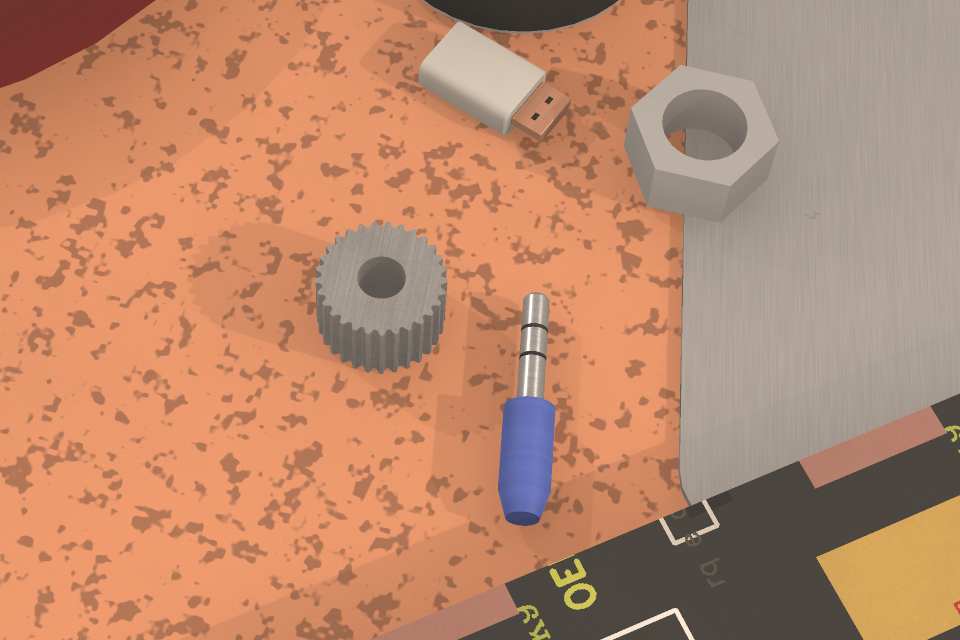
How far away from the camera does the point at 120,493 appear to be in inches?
19.26

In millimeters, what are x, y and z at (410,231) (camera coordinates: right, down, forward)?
(-16, -21, 505)

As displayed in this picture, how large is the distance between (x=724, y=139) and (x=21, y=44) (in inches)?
6.95

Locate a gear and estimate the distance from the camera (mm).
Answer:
[391, 277], 509 mm

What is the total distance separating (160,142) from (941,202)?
0.196 m

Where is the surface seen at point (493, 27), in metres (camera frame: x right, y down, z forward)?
(0.003, -0.075, 0.552)

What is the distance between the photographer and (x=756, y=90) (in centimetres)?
53.0

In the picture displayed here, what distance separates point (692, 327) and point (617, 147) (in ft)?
0.182

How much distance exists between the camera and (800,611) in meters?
0.459

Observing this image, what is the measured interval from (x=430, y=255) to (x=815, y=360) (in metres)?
0.096

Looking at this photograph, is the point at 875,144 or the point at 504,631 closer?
the point at 504,631

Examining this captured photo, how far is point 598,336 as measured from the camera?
1.691ft

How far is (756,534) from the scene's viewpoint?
46.7 cm

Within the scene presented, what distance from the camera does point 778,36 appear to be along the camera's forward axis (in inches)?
22.03

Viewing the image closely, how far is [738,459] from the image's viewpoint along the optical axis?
1.636 ft

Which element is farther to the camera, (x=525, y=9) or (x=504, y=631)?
(x=525, y=9)

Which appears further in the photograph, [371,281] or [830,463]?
[371,281]

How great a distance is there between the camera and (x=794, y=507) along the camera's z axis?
0.471 meters
